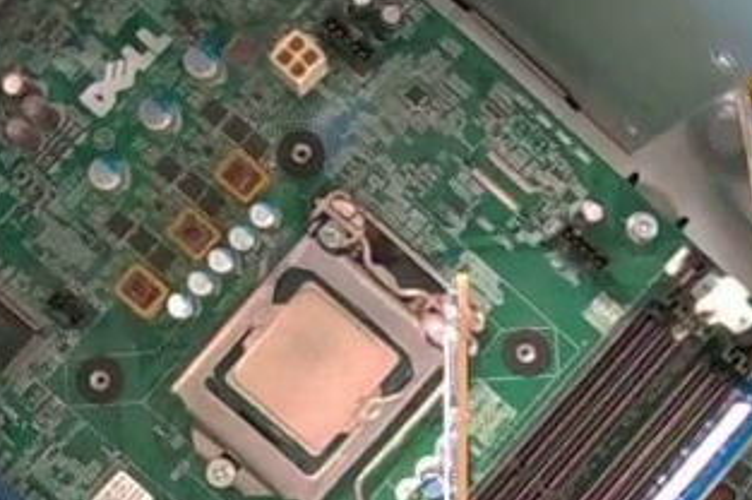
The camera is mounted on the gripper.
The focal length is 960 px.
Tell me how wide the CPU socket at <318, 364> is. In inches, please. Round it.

2

